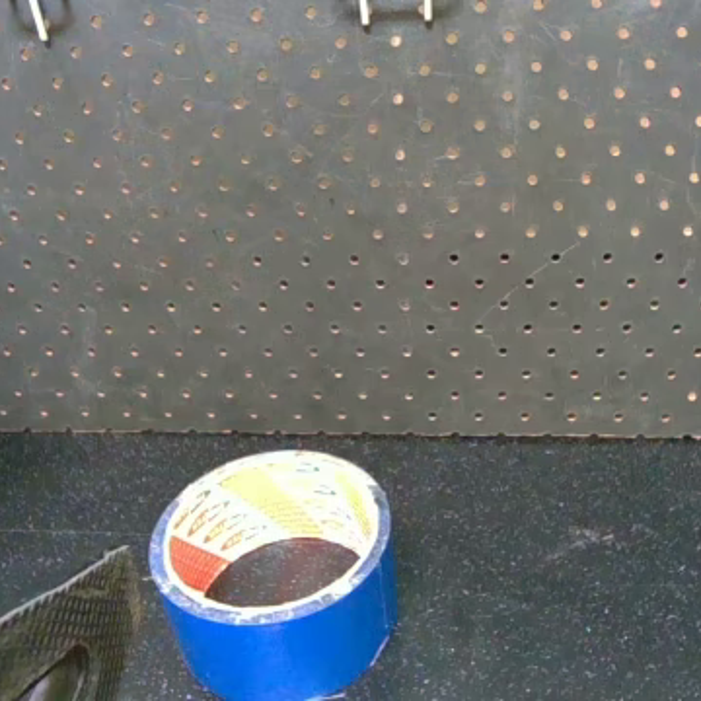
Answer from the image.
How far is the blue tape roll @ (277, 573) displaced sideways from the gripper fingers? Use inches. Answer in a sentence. The TCP must translate sideways to align with the blue tape roll @ (277, 573), by 2.7 in to the left.
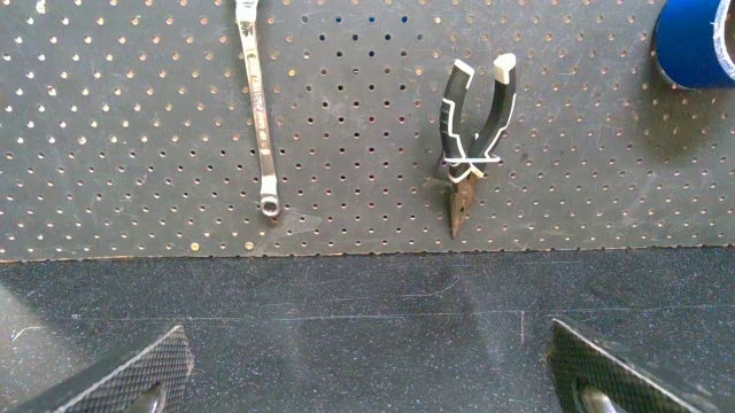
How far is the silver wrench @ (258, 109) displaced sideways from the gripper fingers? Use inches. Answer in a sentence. The TCP must translate sideways to align with the silver wrench @ (258, 109), by 3.8 in to the left.
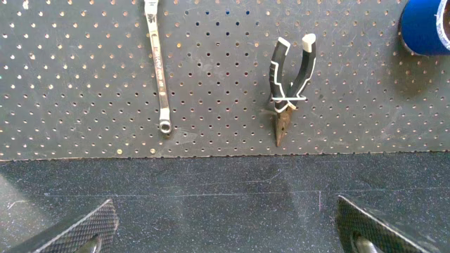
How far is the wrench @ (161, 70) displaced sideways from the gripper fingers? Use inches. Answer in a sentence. The TCP must translate sideways to align with the wrench @ (161, 70), by 3.7 in to the left.
